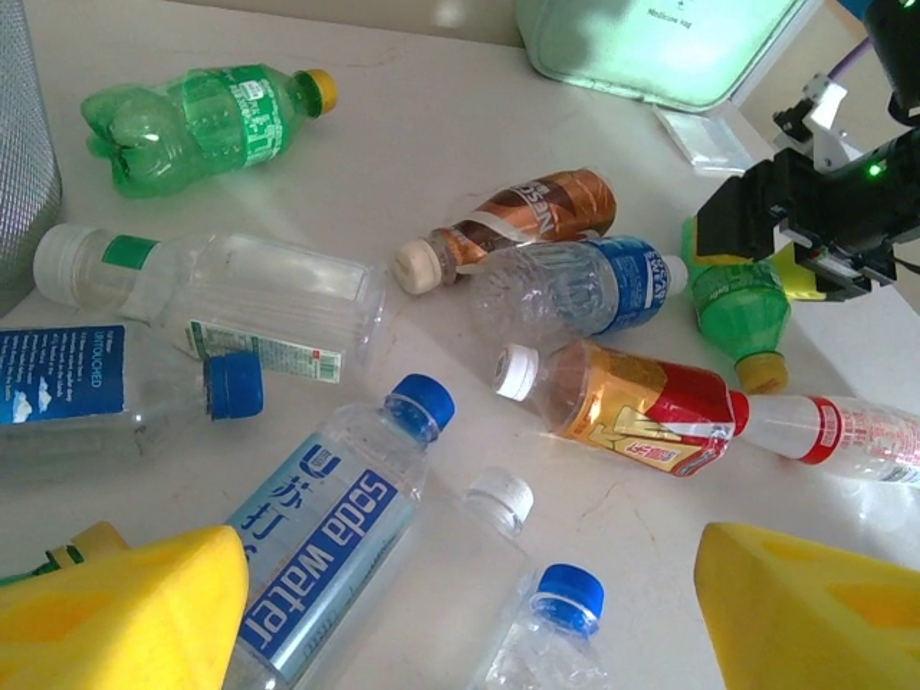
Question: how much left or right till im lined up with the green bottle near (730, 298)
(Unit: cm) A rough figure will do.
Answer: 19 centimetres to the right

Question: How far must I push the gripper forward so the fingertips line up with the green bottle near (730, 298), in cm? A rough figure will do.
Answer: ~31 centimetres

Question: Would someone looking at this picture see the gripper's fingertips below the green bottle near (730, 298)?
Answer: yes

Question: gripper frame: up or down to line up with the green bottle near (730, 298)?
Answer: down

